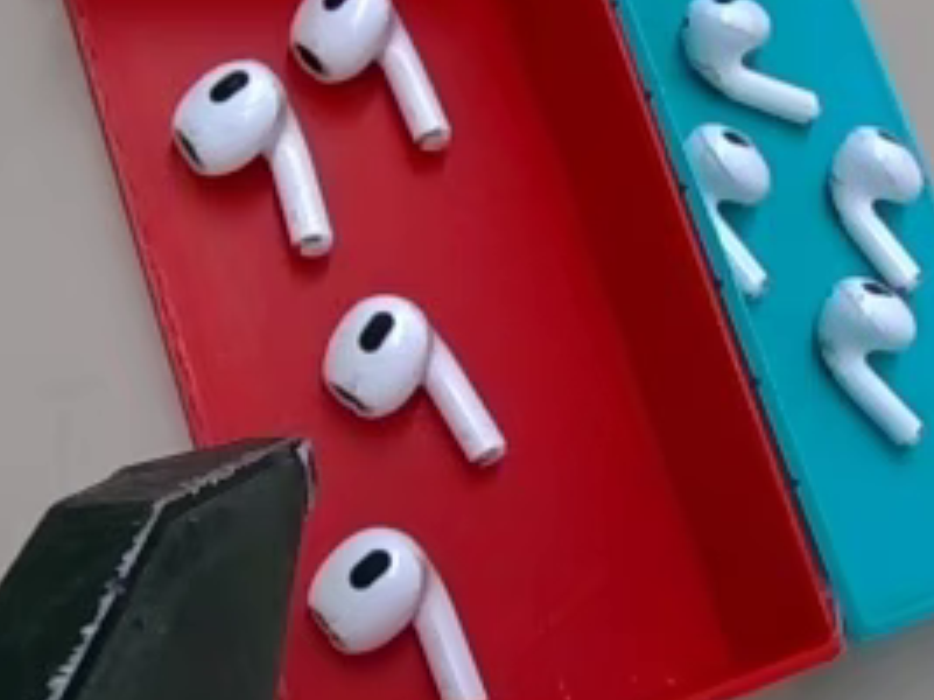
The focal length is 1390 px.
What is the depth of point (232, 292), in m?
0.207
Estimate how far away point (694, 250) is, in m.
0.207
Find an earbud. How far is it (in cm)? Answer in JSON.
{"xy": [372, 586], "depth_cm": 19.2}
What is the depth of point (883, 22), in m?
0.278
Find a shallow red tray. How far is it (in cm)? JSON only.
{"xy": [631, 568], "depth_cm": 21.7}
